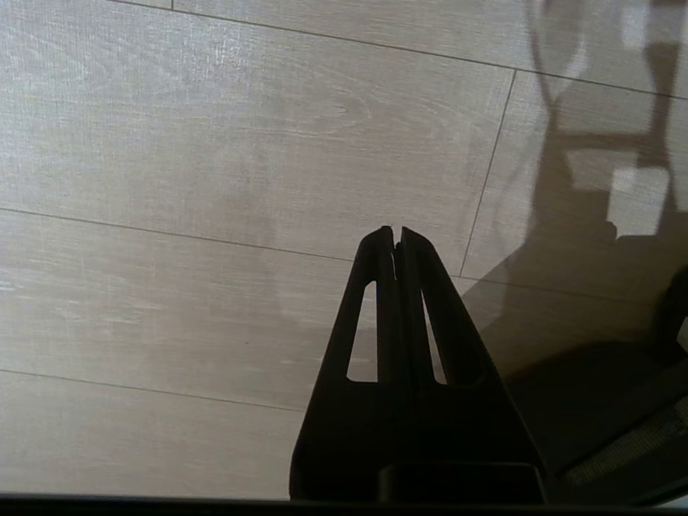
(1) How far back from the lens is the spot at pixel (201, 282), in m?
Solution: 0.481 m
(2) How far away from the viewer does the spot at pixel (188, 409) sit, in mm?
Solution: 549 mm
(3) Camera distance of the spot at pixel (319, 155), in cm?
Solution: 42.5 cm
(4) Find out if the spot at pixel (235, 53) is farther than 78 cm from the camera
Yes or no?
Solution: No
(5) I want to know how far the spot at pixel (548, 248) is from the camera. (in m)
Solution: 0.452 m
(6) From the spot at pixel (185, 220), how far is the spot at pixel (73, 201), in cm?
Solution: 10.8 cm
